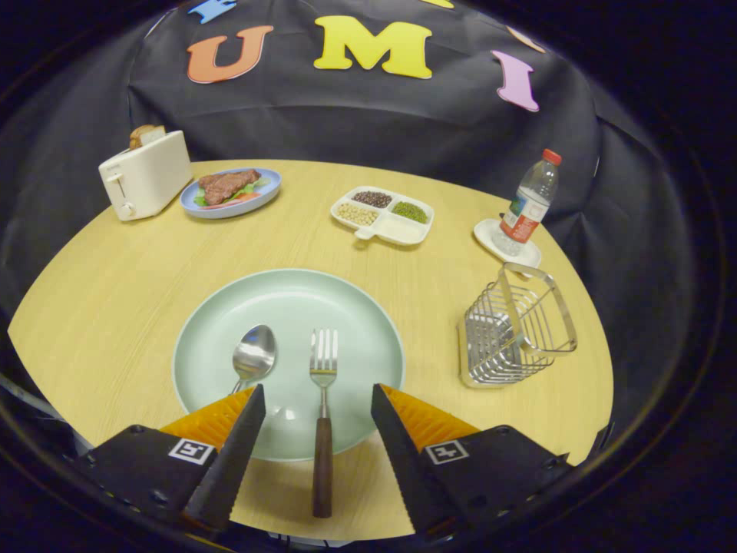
Input: Of the spoon located at <252, 357> and the pale green plate located at <358, 307>, which sits deeper in the scene?
Output: the pale green plate
Input: What depth would a depth sensor at the camera report for the spot at <140, 331>?
Output: 6.8 inches
Input: Work out how far the spot at <404, 166> is from the camera's viewpoint.
Output: 28.2 inches
Input: Measure the pale green plate located at <358, 307> to the spoon located at <252, 357>, straight line.
Output: 4.5 inches
Input: From the camera, how far is the spot at <433, 235>?
Output: 15.9 inches
Input: Range to the spot at <312, 452>?
Output: 5.0 inches
Input: I need to know if the spot at <322, 268> is closer than 5 inches to the camera. (Y/N)
Output: N
